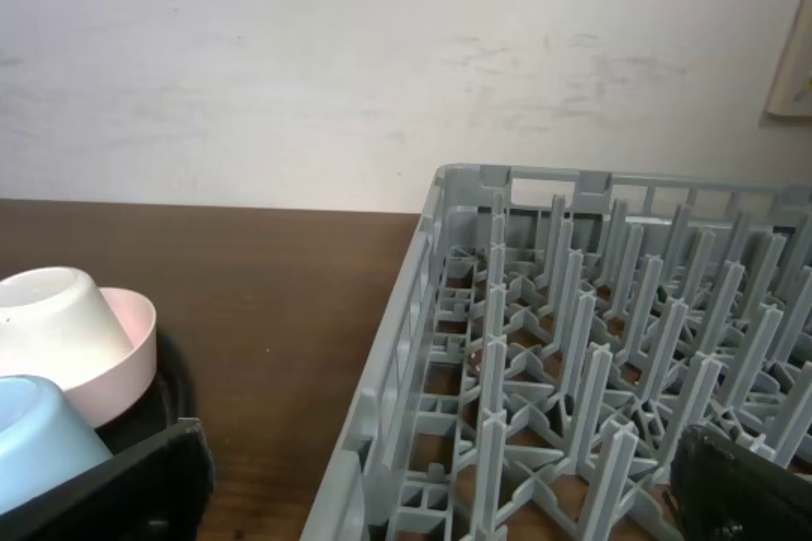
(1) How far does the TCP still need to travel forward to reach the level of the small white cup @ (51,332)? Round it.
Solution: ~16 cm.
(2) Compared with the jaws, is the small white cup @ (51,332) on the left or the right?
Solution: Left.
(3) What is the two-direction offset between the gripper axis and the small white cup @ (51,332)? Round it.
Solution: Left by 22 cm / down by 8 cm.
